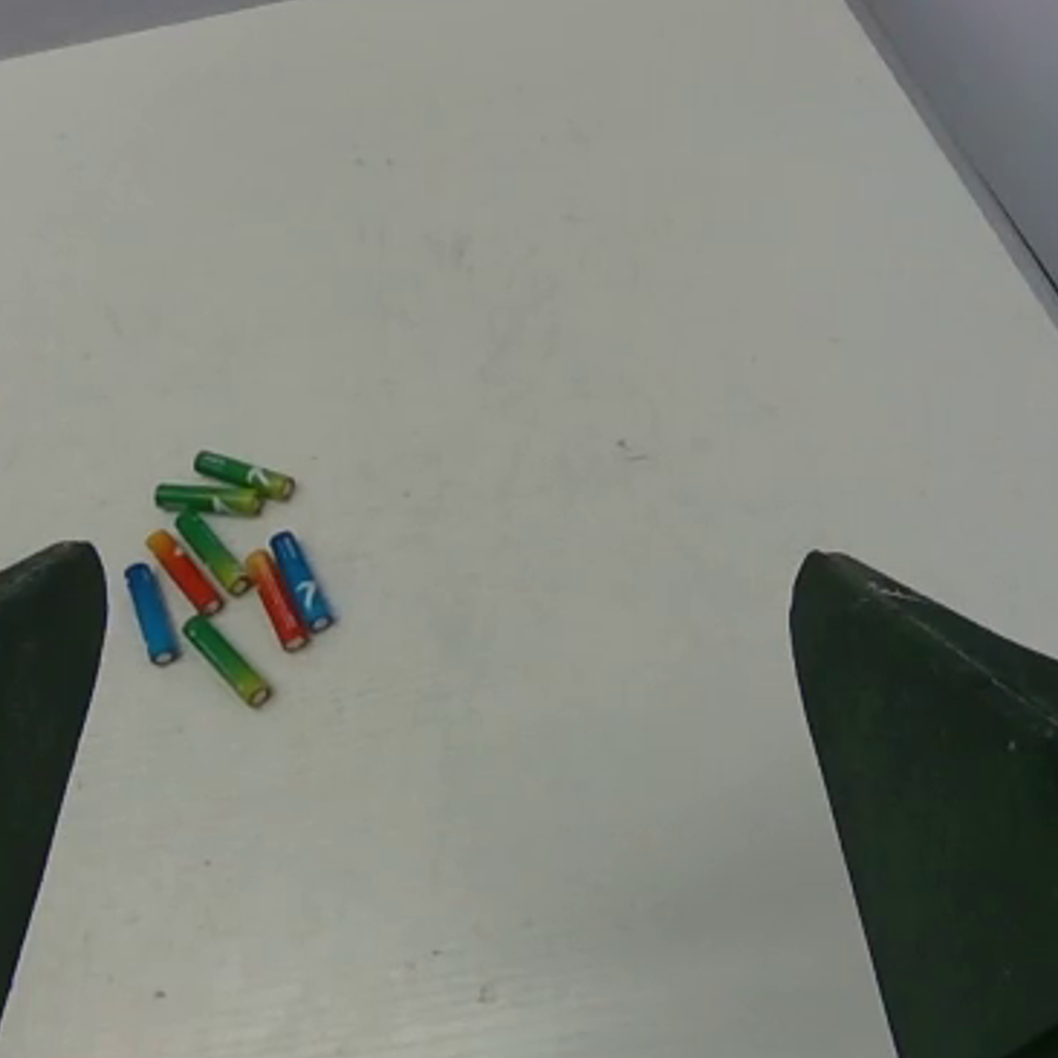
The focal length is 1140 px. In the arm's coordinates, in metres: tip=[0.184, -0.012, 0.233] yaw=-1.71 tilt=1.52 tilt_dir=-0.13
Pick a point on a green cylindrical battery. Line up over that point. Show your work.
Green cylindrical battery: at (198, 631)
Going straight down, the gripper lands at: (573, 975)
Offset right in the image: about -0.131 m
Offset up in the image: about 0.118 m
Image right, in the arm's axes = (cos(yaw), sin(yaw)) = (cos(-1.71), sin(-1.71)) = (-0.139, -0.990)
Image up, in the arm's axes = (-sin(yaw), cos(yaw)) = (0.990, -0.139)
Move = offset right * image right + offset up * image up = -0.131 * (-0.139, -0.990) + 0.118 * (0.990, -0.139) = (0.135, 0.113) m
New position = tip + move = (0.184, -0.012) + (0.135, 0.113) = (0.319, 0.101) m
Distance to move = sqrt(0.135^2 + 0.113^2) = 0.176 m
Lined up before the move (within 0.02 m)? 0.176 >= 0.02, so no
